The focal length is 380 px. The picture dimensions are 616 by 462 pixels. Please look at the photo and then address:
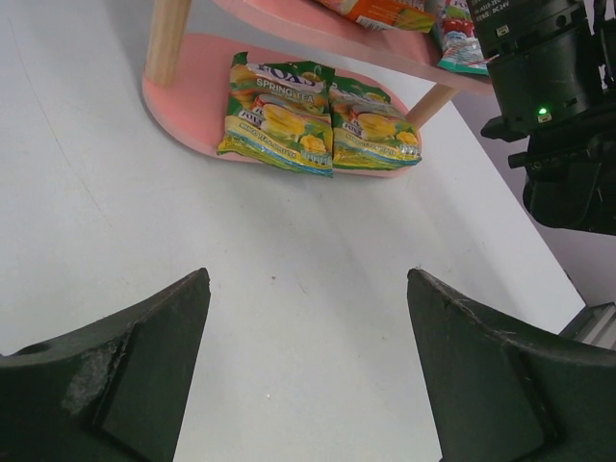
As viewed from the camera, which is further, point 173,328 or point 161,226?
point 161,226

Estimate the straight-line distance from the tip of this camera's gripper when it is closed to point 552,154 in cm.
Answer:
19.7

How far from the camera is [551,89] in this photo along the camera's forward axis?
0.737ft

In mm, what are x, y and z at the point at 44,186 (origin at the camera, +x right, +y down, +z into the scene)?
(-236, -42, 330)

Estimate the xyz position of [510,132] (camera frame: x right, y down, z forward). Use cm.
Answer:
(13.8, -7.0, 25.8)

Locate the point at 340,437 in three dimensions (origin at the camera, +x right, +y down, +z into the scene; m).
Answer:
(0.027, 0.193, 0.354)

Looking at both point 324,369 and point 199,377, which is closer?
point 199,377

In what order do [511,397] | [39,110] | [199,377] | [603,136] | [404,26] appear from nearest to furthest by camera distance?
[511,397]
[603,136]
[404,26]
[199,377]
[39,110]

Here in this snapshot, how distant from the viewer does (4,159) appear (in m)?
0.325

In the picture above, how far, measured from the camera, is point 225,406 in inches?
12.63

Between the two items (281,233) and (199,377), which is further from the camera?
(281,233)

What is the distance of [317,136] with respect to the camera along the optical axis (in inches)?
17.17

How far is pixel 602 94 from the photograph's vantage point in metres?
0.224

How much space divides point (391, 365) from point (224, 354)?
18.6 centimetres

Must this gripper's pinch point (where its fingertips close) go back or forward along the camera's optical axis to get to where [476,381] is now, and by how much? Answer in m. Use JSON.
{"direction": "back", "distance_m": 0.062}

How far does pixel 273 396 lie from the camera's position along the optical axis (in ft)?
1.125

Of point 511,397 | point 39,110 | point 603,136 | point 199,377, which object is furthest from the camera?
point 39,110

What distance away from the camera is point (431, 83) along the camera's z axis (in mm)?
720

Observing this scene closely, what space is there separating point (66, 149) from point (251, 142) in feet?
0.571

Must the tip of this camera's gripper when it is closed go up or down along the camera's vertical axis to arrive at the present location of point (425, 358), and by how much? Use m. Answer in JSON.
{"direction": "down", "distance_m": 0.024}

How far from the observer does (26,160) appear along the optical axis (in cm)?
33.3

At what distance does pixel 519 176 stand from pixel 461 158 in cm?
15.2

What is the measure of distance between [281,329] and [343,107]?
0.279 m

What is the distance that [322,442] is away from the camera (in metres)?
0.345

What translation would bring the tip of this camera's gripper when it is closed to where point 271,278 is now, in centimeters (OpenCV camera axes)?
(-3.9, 2.9, 24.3)

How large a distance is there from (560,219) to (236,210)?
11.62 inches

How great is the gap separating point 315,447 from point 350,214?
26.5 centimetres
